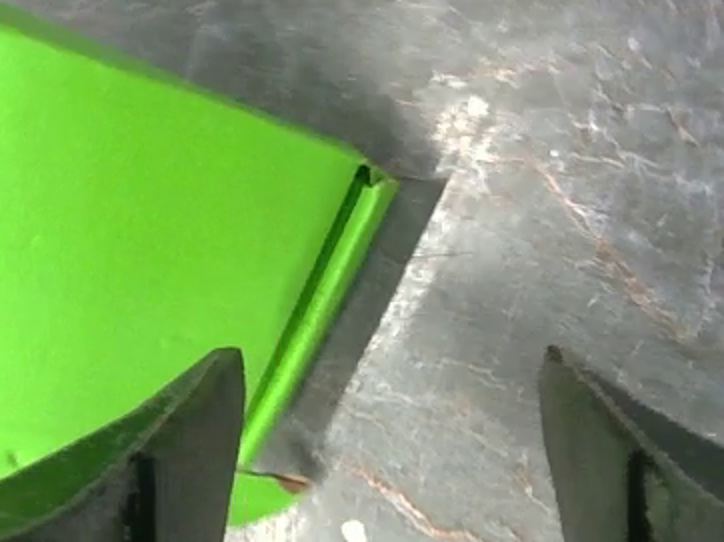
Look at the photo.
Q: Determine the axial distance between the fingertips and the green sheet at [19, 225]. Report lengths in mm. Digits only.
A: 17
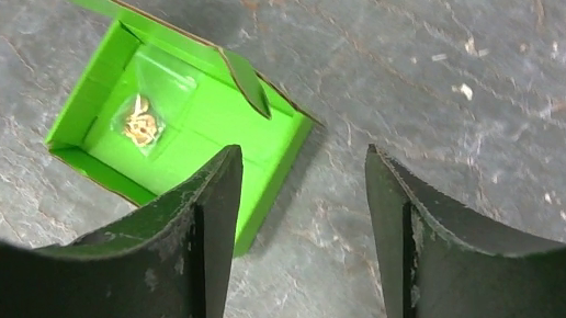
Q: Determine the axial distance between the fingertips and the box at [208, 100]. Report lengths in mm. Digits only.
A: 79
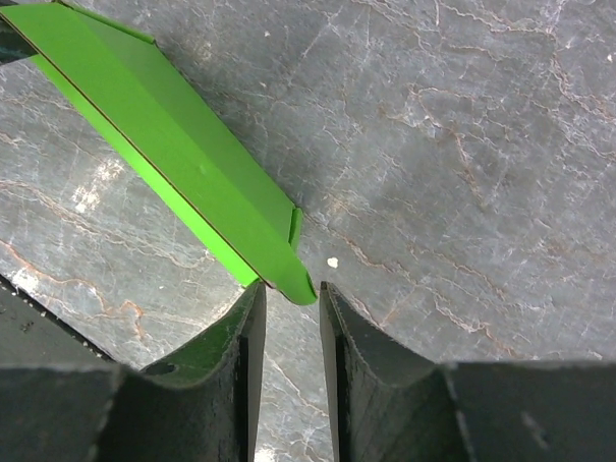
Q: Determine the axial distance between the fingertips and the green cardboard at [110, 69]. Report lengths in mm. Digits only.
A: 56
